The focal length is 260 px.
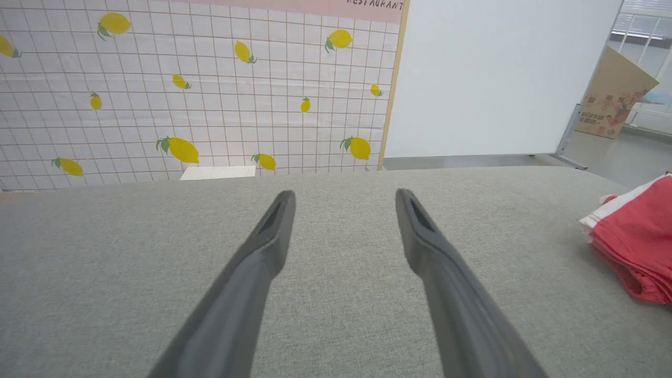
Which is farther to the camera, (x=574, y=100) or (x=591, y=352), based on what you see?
(x=574, y=100)

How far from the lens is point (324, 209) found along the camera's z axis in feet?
1.016

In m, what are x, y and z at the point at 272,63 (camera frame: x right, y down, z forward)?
(-0.182, -0.336, 0.741)

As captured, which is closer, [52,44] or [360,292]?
[360,292]

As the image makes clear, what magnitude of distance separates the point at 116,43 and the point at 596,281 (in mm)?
1016

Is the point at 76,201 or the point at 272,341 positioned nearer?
the point at 272,341

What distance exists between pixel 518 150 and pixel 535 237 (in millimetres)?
1272

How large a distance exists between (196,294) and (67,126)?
864mm

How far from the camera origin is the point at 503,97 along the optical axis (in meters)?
1.127

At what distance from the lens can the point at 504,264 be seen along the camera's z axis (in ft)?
0.809

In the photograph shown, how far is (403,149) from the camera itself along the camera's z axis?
114.4cm

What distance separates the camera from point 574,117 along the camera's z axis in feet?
4.192

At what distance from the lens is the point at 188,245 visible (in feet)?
0.795

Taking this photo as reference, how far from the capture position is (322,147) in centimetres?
90.1

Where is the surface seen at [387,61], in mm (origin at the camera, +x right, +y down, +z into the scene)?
(166, -372, 810)

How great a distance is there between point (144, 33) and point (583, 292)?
96.1 cm

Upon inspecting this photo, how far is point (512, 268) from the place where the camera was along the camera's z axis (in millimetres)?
244
